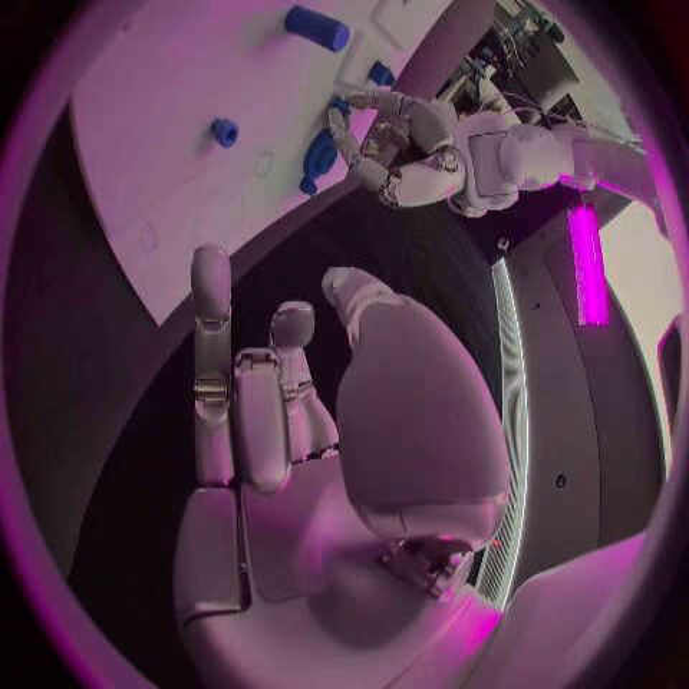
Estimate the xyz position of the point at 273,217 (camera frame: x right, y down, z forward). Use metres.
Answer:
(-0.089, -0.137, 0.232)

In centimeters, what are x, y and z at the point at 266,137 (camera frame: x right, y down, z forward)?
(-6.1, -14.0, 12.0)

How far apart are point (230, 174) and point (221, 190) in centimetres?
1.3

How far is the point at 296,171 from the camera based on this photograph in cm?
19.8

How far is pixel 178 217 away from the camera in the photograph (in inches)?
3.88

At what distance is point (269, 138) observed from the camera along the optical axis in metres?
0.124

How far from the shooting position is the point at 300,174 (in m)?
0.211

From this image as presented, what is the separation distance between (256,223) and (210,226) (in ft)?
0.251

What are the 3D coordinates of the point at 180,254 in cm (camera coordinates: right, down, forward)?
(-13.2, -5.9, 12.2)

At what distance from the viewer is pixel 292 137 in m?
0.145

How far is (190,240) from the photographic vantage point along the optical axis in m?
0.124

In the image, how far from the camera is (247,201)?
0.535 ft

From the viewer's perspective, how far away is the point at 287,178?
0.641 ft

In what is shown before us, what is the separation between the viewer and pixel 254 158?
12.8cm
